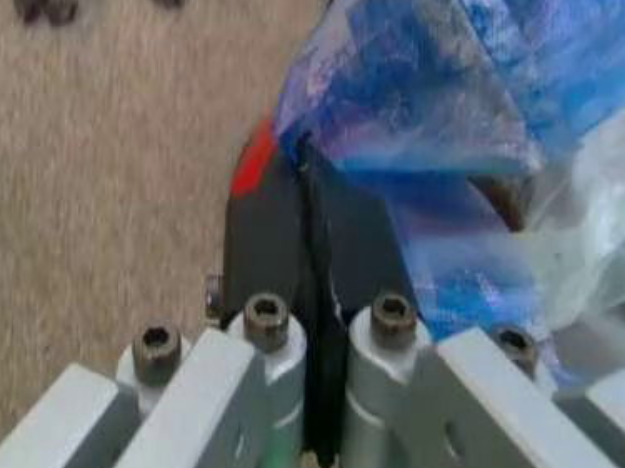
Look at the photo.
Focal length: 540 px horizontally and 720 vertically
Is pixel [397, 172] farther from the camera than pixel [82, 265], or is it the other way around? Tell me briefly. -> Pixel [82, 265], by depth.
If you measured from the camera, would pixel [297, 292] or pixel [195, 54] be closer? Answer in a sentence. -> The closer one is pixel [297, 292].
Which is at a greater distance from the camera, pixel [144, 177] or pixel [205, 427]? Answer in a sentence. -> The more distant is pixel [144, 177].
